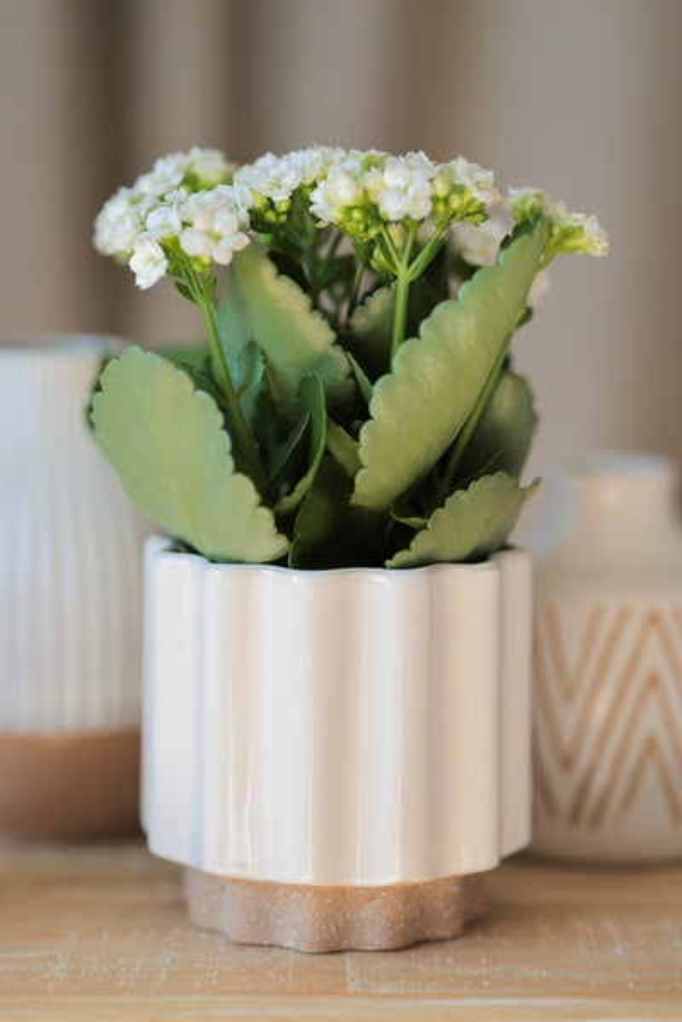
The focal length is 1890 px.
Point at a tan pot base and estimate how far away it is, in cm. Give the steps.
Pixel: (333, 910)
Endpoints: (190, 910), (479, 913)
Apparent span = √((479 - 190)² + (913 - 910)²) = 289 px
True span ≈ 9.4 cm
Distance from the camera = focal length · true span / apparent span = 1890 · 9.4 / 289 = 61.5 cm
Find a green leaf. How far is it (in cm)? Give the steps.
Pixel: (442, 373)
Endpoints: (360, 503), (541, 220)
Apparent span = √((541 - 360)² + (503 - 220)²) = 336 px
True span ≈ 10.2 cm
Distance from the camera = focal length · true span / apparent span = 1890 · 10.2 / 336 = 57.4 cm
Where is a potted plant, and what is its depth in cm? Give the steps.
Pixel: (336, 535)
Endpoints: (329, 154), (336, 944)
Apparent span = √((336 - 329)² + (944 - 154)²) = 790 px
True span ≈ 25.0 cm
Distance from the camera = focal length · true span / apparent span = 1890 · 25.0 / 790 = 59.8 cm
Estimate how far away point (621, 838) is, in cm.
69.3
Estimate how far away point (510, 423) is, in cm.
63.0
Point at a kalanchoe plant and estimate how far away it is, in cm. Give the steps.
Pixel: (331, 356)
Endpoints: (111, 459), (602, 234)
Apparent span = √((602 - 111)² + (459 - 234)²) = 540 px
True span ≈ 17.0 cm
Distance from the camera = focal length · true span / apparent span = 1890 · 17.0 / 540 = 59.5 cm
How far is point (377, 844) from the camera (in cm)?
59.5
